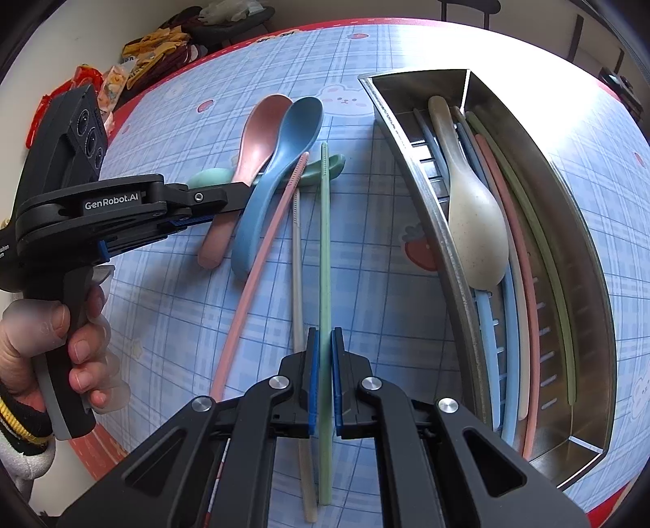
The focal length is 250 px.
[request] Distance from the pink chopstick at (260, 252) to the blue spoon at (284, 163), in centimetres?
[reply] approx. 6.3 centimetres
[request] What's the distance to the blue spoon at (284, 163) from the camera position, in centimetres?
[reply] approx. 15.5 centimetres
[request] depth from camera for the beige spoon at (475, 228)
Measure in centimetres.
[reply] approx. 10.5 centimetres
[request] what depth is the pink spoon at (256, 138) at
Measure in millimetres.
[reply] approx. 160 millimetres
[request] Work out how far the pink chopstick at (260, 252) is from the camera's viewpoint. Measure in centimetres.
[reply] approx. 14.3 centimetres
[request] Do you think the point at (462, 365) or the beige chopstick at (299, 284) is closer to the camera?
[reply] the point at (462, 365)
